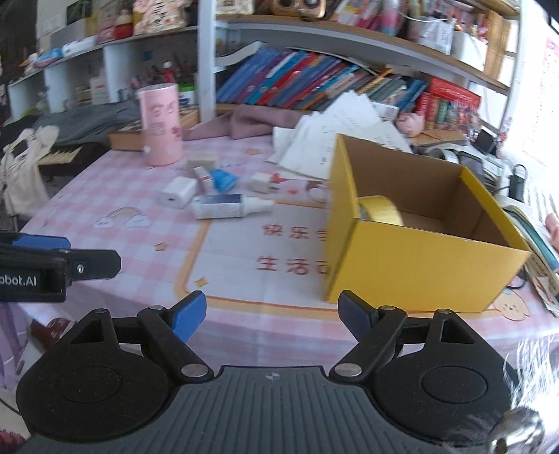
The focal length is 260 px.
Of the yellow cardboard box at [419, 238] and the spot at pixel [145, 135], which has the smaller depth? Answer in JSON.
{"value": "yellow cardboard box at [419, 238]"}
Give the 3D distance separating the yellow cardboard box at [419, 238] and the spot at pixel [183, 51]. Give it in m. Answer in JSON.
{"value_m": 1.030}
Which one is deeper in the image, the spot at pixel [320, 134] or the spot at pixel [260, 206]? Answer in JSON.
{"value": "spot at pixel [320, 134]"}
what is distance of the spot at pixel [260, 290] to the camera
Give it in m. Answer in JSON.
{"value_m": 0.289}
So which is further, the spot at pixel [216, 312] or the spot at pixel [307, 71]? Answer in JSON.
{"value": "spot at pixel [307, 71]"}
Tell me the distance between the camera and the spot at pixel [183, 51]. Give it in m. Answer in JSON.
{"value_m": 0.791}
Tell me how far it is between the spot at pixel [307, 71] and the spot at pixel [260, 206]. Give it in m. Answer in JSON.
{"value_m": 0.533}
